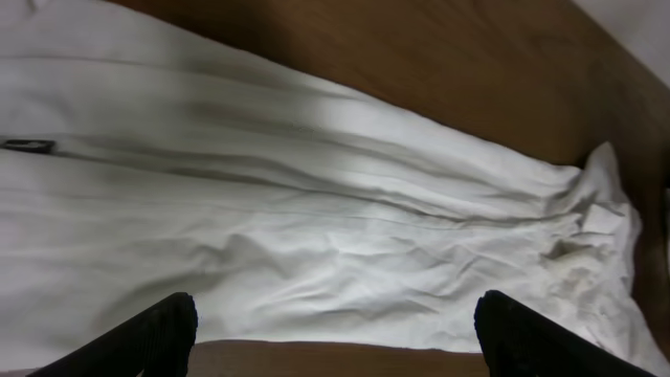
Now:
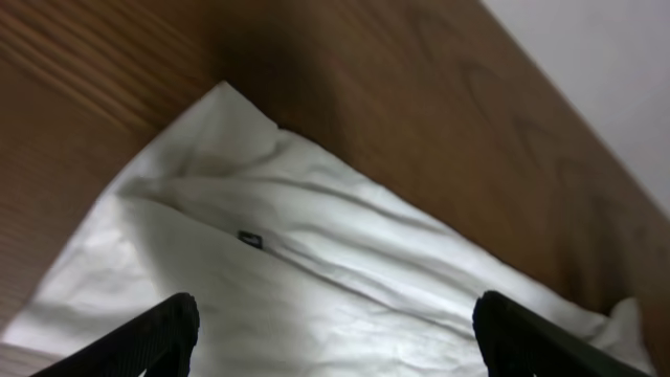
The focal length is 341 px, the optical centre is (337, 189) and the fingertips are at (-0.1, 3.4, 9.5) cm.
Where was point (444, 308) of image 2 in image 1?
[378, 186]
